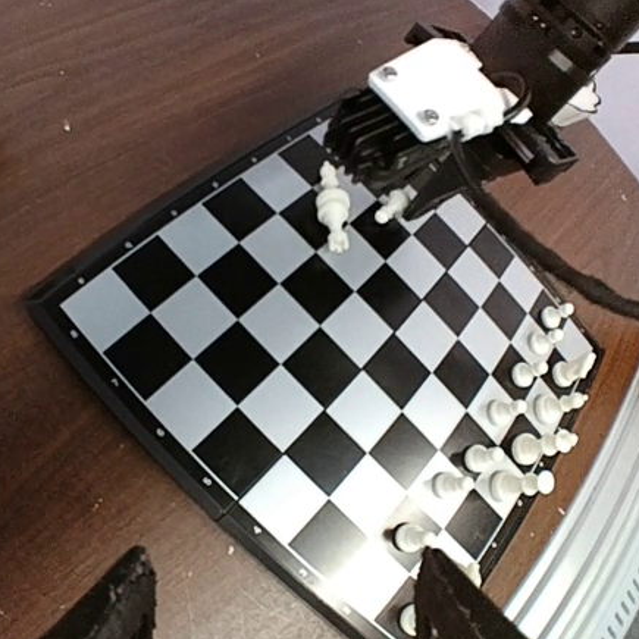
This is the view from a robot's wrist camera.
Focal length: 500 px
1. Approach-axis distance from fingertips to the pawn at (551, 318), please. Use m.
Approximately 0.225 meters.
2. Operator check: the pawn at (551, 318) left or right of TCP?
The pawn at (551, 318)? right.
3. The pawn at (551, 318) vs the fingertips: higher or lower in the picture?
In the picture, the pawn at (551, 318) appears higher than the fingertips.
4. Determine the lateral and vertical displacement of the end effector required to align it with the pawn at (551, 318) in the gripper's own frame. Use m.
You'd move 0.186 meters right and 0.043 meters down.
